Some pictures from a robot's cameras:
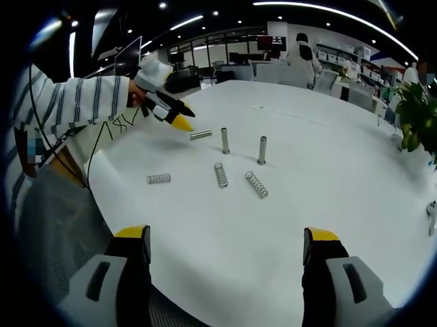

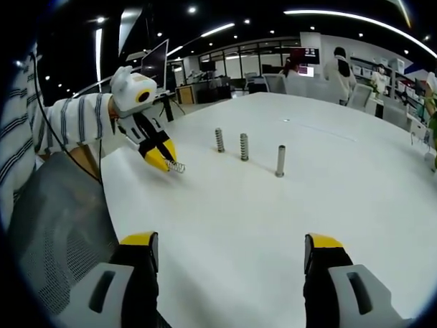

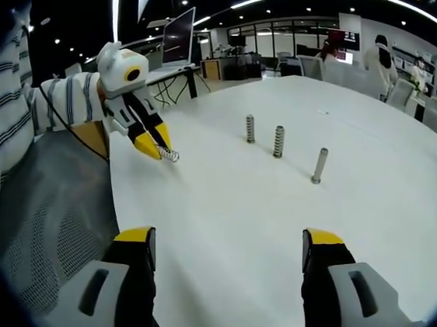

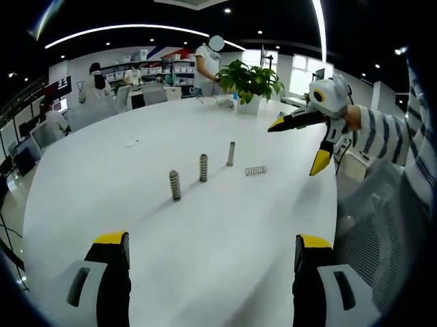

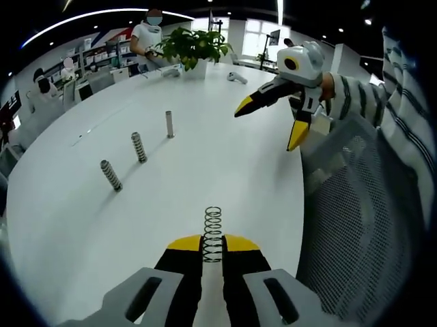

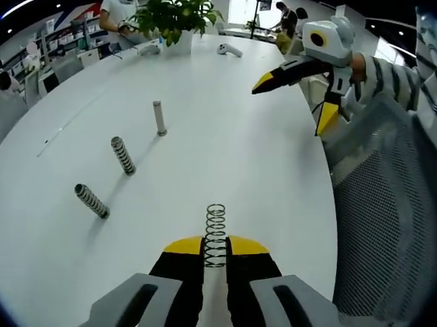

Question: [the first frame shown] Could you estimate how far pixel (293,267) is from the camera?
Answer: 134 mm

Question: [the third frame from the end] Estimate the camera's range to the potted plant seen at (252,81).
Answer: 659 mm

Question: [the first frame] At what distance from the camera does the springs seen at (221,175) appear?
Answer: 262 mm

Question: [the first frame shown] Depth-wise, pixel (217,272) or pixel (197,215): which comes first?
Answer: pixel (217,272)

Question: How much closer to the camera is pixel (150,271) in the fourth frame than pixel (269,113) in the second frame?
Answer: 442 mm

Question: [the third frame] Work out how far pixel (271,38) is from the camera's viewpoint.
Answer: 4173 mm

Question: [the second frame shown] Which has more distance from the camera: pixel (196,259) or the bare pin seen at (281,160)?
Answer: the bare pin seen at (281,160)

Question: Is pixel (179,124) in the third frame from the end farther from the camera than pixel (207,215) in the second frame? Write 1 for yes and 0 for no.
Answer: 1

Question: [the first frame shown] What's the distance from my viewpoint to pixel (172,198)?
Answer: 237 mm

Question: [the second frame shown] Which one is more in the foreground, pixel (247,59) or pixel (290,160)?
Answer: pixel (290,160)

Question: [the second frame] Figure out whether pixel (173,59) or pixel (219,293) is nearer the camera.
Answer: pixel (219,293)

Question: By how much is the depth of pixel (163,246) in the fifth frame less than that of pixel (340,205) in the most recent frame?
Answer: 56 mm

